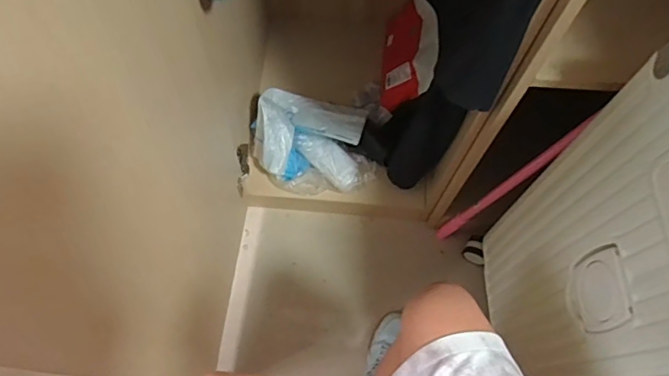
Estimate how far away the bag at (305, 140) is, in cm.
105.7
